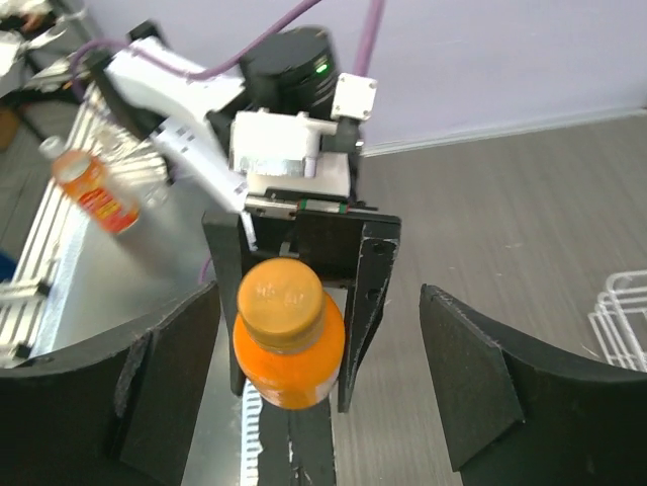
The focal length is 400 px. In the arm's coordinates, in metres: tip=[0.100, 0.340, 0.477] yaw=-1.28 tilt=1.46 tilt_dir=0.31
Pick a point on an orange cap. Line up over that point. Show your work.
Orange cap: pixel (281, 301)
Going straight down, the gripper lands at: (335, 346)
Error right in the picture ≈ -0.019 m
Error up in the picture ≈ 0.006 m
Picture right, in the arm's axes = (cos(yaw), sin(yaw)) = (cos(-1.28), sin(-1.28)) = (0.287, -0.958)
Picture up, in the arm's axes = (-sin(yaw), cos(yaw)) = (0.958, 0.287)
Move = error right * picture right + error up * picture up = -0.019 * (0.287, -0.958) + 0.006 * (0.958, 0.287) = (0.000, 0.020) m
Target = tip + move = (0.100, 0.340) + (0.000, 0.020) = (0.100, 0.360) m
Length of the move = sqrt(0.000^2 + 0.020^2) = 0.02000 m
Lined up already (within 0.02 m)? 0.02000 >= 0.02, so no
